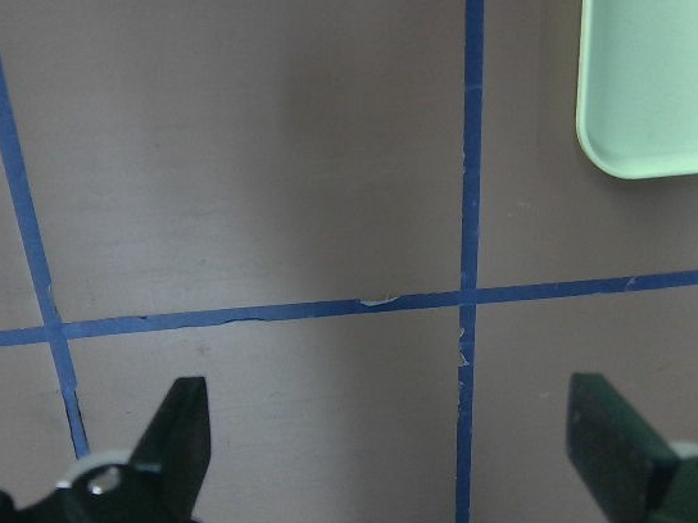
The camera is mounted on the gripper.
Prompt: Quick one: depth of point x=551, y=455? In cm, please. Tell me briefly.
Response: Estimated at 40.5 cm.

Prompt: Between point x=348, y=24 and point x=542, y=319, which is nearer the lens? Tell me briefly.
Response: Point x=348, y=24 sits closer.

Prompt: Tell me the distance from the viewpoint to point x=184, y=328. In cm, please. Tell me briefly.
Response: I'd say 34.7 cm.

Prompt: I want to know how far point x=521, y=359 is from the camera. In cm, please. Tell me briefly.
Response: Roughly 37.6 cm.

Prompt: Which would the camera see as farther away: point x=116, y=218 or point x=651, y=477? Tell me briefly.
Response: I think point x=116, y=218.

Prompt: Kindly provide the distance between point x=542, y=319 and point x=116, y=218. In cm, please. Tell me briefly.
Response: Just about 25.4 cm.

